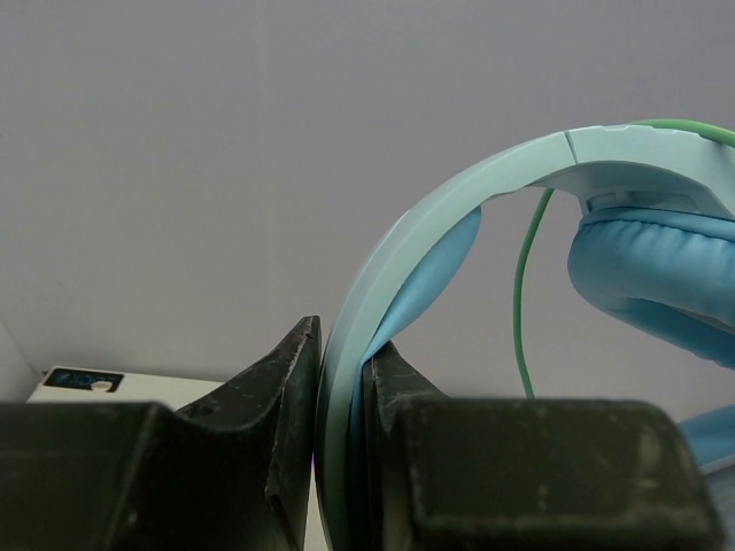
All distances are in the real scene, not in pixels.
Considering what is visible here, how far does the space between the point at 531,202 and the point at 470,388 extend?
313mm

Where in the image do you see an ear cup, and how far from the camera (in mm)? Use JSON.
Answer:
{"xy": [655, 270], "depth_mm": 131}

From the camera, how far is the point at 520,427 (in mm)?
32

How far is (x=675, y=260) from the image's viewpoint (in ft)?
0.417

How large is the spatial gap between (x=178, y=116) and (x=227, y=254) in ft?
0.546

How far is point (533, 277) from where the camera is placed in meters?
0.537

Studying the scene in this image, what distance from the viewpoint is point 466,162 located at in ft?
1.481

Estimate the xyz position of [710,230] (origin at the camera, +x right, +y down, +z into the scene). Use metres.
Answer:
(0.098, -0.014, 0.124)

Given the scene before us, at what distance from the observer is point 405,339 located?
0.613m

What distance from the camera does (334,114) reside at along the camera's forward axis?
429 millimetres

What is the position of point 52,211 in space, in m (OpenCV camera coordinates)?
(-0.356, -0.079, 0.518)

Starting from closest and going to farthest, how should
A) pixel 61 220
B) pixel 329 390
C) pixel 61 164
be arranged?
pixel 329 390 < pixel 61 164 < pixel 61 220

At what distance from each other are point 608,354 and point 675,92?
34.6 centimetres

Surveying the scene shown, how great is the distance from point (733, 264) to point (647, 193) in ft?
0.097

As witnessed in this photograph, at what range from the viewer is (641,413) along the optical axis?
33mm

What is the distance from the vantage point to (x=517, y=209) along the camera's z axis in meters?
0.481

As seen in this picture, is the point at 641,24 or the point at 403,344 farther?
the point at 403,344

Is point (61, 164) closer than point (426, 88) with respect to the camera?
No
